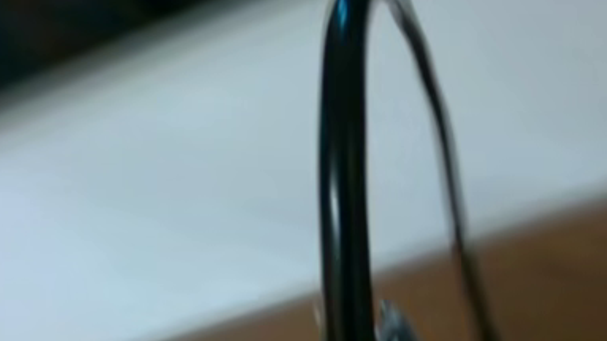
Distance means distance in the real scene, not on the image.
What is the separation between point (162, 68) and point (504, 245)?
17.67 inches

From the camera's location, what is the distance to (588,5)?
0.512 m

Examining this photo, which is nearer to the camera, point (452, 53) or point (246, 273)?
point (452, 53)

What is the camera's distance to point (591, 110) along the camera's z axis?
0.574m

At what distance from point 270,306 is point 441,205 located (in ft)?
0.893

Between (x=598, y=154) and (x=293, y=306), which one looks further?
(x=293, y=306)

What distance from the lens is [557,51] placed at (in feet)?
1.763

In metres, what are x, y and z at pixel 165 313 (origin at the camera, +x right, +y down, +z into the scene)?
(-0.188, 0.197, 0.726)

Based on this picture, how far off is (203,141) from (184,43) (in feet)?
0.350

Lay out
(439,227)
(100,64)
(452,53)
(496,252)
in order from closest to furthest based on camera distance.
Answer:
(452,53) < (100,64) < (496,252) < (439,227)

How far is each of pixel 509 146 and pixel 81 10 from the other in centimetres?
49.9

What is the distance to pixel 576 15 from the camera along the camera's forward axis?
517 mm

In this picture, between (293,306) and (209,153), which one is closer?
(209,153)

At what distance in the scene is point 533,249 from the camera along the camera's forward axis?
0.600 metres

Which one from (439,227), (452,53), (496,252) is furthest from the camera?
(439,227)

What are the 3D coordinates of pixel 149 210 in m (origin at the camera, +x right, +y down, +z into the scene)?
(-0.180, 0.047, 0.631)

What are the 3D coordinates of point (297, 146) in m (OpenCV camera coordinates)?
(-0.006, -0.027, 0.586)

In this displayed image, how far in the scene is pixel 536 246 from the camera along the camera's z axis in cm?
60.1

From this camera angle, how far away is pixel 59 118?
1.862 feet

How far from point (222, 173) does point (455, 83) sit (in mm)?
282

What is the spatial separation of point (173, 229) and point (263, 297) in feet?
0.529

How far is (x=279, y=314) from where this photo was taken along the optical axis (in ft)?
2.281

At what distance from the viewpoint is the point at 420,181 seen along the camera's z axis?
0.624 m
